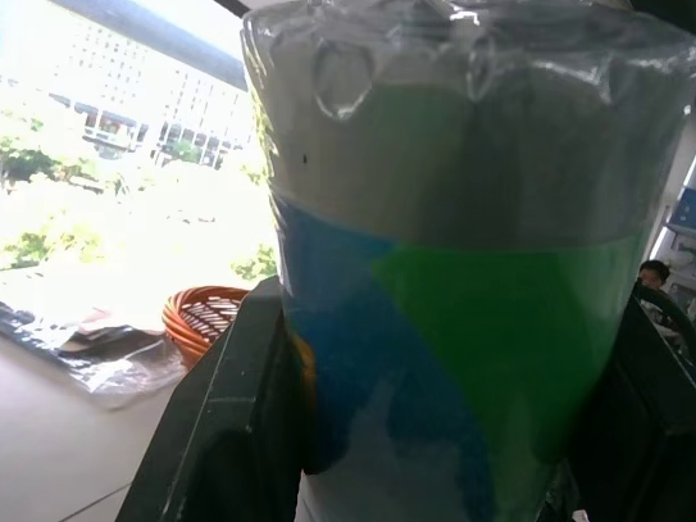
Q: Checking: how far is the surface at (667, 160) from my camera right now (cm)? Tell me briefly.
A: 6.1 centimetres, roughly.
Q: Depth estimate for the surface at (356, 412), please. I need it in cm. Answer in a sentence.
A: The camera is 6.5 centimetres from the surface at (356, 412).
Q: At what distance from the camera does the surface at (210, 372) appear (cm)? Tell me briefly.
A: 6.6 centimetres.
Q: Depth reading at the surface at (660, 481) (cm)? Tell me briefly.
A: 5.8 centimetres.
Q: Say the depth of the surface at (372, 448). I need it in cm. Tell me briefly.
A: Approximately 6.6 centimetres.
